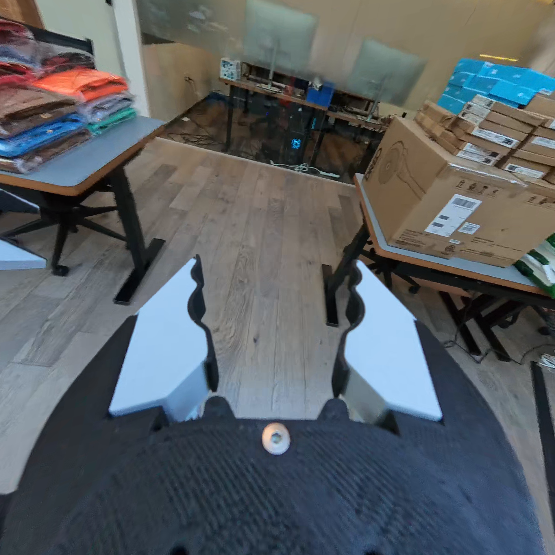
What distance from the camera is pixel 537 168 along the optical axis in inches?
30.84

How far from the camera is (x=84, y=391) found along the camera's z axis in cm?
6.2

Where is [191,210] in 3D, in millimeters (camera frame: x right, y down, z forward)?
(-738, -578, 2004)

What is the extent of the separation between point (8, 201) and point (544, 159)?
4.122ft

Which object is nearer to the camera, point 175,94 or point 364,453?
point 364,453

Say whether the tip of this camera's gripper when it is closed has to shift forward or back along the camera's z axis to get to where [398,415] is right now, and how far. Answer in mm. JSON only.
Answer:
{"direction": "back", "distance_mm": 94}

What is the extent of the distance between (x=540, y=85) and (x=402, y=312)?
1.216 m

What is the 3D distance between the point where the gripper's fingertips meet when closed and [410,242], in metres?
0.941

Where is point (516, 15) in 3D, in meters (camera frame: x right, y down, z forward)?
(2.070, -2.271, 2.018)

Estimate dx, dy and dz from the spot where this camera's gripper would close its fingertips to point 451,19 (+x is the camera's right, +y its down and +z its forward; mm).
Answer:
(1541, -2272, 1911)

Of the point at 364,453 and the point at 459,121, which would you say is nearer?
the point at 364,453

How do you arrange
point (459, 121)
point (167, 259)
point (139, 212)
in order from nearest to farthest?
point (459, 121)
point (167, 259)
point (139, 212)

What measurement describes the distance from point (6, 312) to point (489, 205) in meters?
2.102

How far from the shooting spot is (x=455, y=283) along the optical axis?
41.72 inches

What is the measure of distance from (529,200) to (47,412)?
193.8 centimetres

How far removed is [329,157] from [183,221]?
7.943 feet

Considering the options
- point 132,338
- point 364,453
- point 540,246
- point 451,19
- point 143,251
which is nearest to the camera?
point 364,453

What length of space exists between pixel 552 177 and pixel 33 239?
99.91 inches

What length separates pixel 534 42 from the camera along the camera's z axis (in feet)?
6.973

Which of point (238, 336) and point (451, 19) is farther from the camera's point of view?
point (451, 19)

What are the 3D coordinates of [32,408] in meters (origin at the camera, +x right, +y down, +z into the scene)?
(-0.959, 0.512, 0.911)

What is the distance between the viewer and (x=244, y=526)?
0.128ft

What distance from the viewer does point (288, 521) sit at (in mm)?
39

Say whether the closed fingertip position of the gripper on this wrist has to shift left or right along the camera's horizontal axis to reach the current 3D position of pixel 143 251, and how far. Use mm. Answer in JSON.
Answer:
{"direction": "left", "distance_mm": 791}

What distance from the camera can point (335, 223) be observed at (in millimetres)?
2390

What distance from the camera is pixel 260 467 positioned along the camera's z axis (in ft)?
0.150

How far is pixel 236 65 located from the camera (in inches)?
94.50
